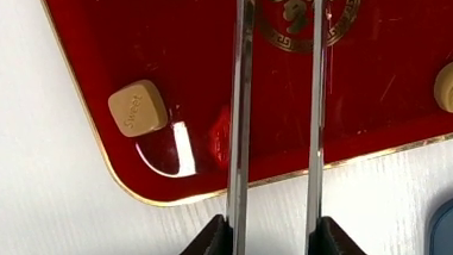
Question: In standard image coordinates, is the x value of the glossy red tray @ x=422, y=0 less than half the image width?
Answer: no

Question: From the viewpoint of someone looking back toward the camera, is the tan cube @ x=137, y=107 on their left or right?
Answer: right

